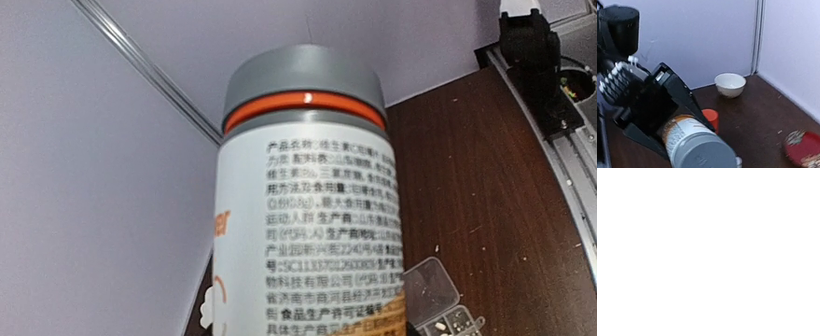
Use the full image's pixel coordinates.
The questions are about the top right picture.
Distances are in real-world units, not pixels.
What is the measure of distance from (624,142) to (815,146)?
59.2cm

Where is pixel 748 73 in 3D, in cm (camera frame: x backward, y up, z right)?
(-107.5, 5.5, 20.3)

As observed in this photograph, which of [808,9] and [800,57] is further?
[800,57]

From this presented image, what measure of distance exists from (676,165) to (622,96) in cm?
8.1

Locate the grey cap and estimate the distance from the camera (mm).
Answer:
[704, 167], 163 mm

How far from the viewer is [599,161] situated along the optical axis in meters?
0.54

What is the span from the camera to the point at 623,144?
1.986ft

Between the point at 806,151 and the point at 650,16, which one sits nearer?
the point at 806,151

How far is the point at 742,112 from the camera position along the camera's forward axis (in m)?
0.76

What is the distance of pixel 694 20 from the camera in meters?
0.82

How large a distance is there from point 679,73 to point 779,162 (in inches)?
20.97

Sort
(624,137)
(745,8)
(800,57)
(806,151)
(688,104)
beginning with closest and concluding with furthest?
(688,104), (806,151), (624,137), (800,57), (745,8)

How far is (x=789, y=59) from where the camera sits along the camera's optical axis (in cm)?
85.0

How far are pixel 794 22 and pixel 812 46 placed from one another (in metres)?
0.12

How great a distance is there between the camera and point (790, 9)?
2.565 feet

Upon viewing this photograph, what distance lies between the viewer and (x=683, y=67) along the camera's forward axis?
0.89m

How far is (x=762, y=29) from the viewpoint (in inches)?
37.66

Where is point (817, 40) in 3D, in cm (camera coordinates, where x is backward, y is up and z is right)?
(-69.7, 15.9, 39.0)
